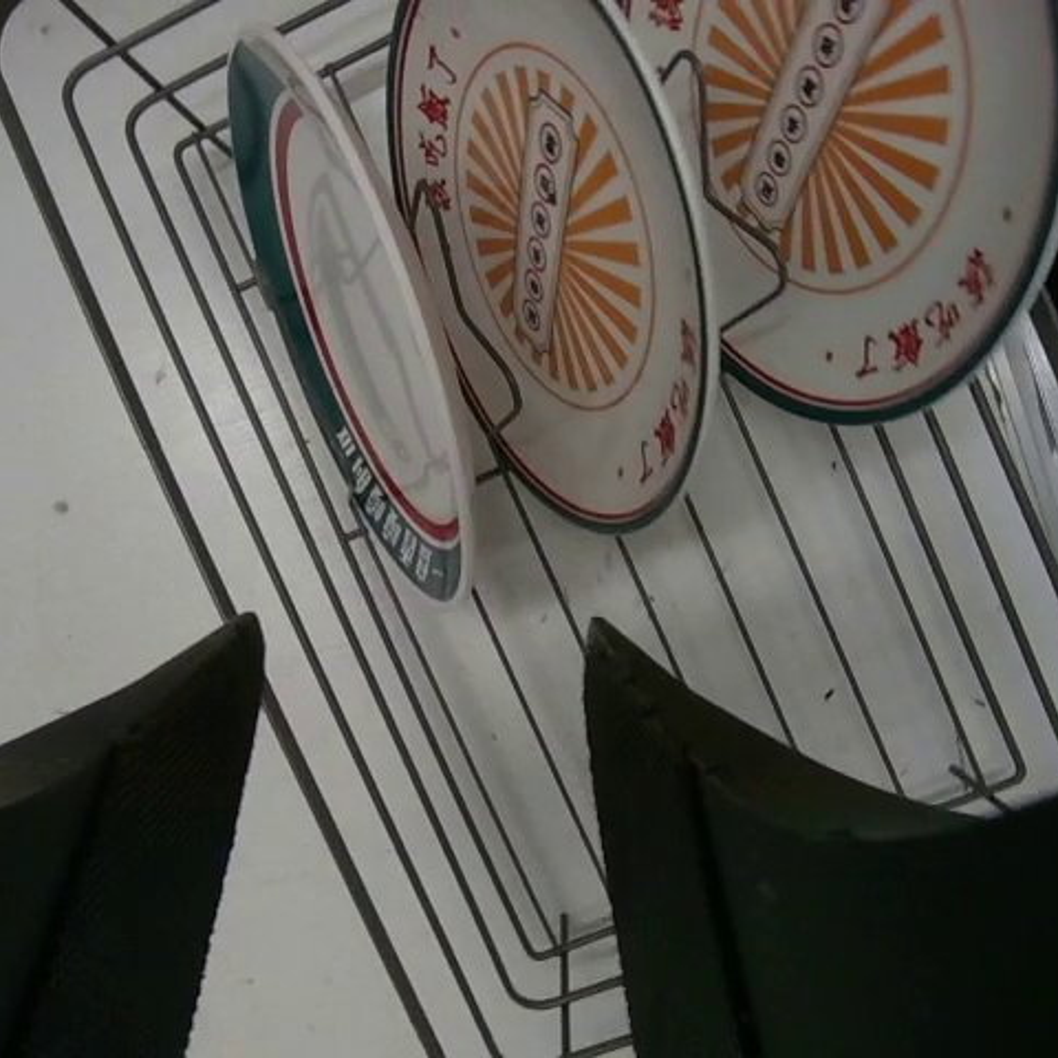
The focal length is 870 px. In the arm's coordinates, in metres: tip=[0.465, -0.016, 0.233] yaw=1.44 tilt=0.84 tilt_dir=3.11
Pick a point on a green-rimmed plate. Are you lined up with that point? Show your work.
Green-rimmed plate: pixel (358, 419)
Where the gripper would land if lowered straight down: (475, 582)
Gap right in the picture: about -0.056 m
Gap up in the picture: about 0.055 m
Picture right, in the arm's axes = (cos(yaw), sin(yaw)) = (cos(1.44), sin(1.44)) = (0.130, 0.991)
Picture up, in the arm's axes = (-sin(yaw), cos(yaw)) = (-0.991, 0.130)
Move = gap right * picture right + gap up * picture up = -0.056 * (0.130, 0.991) + 0.055 * (-0.991, 0.130) = (-0.062, -0.048) m
Target = tip + move = (0.465, -0.016) + (-0.062, -0.048) = (0.403, -0.064) m
Length of the move = sqrt((-0.062)^2 + (-0.048)^2) = 0.078 m
Lined up (within 0.02 m)? 0.078 >= 0.02, so no
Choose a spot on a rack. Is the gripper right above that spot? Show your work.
Rack: pixel (415, 772)
Where the gripper would land if lowered straight down: (475, 582)
Gap right in the picture: about -0.038 m
Gap up in the picture: about -0.096 m
Picture right, in the arm's axes = (cos(yaw), sin(yaw)) = (cos(1.44), sin(1.44)) = (0.130, 0.991)
Picture up, in the arm's axes = (-sin(yaw), cos(yaw)) = (-0.991, 0.130)
Move = gap right * picture right + gap up * picture up = -0.038 * (0.130, 0.991) + (-0.096) * (-0.991, 0.130) = (0.090, -0.050) m
Target = tip + move = (0.465, -0.016) + (0.090, -0.050) = (0.555, -0.066) m
Length of the move = sqrt(0.090^2 + (-0.050)^2) = 0.103 m
Lined up (within 0.02 m)? 0.103 >= 0.02, so no
